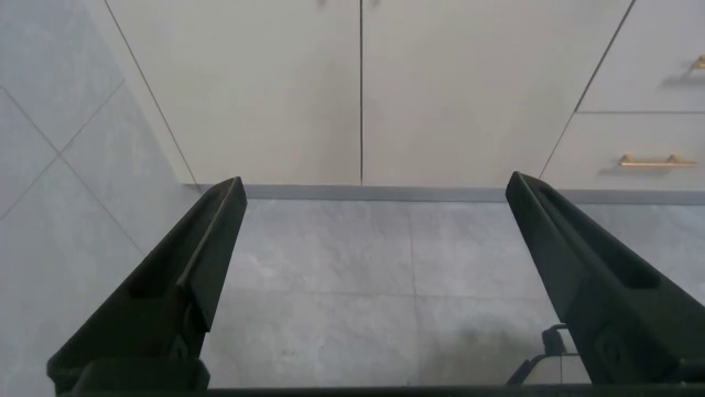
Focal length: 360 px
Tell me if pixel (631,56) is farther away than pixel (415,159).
Nope.
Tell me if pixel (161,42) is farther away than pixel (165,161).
Nope.
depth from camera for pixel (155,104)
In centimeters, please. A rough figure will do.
Approx. 72 cm.
